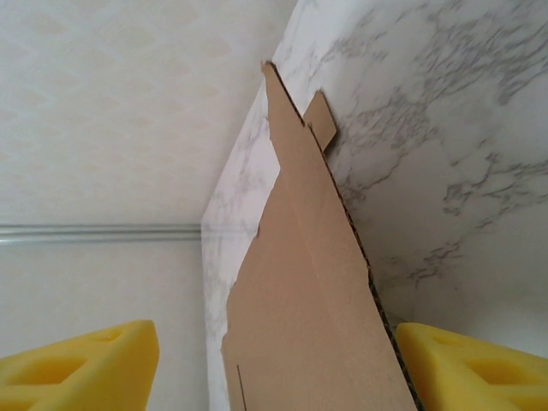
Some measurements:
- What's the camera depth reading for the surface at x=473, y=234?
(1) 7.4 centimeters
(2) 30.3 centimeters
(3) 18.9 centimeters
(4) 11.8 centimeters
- (4)
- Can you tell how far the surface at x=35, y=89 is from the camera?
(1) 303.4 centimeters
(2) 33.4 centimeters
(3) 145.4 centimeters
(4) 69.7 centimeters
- (2)
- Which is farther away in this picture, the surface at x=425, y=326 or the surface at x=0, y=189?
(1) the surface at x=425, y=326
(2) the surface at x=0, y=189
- (2)
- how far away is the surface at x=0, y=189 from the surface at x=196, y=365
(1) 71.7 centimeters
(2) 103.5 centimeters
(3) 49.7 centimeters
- (3)
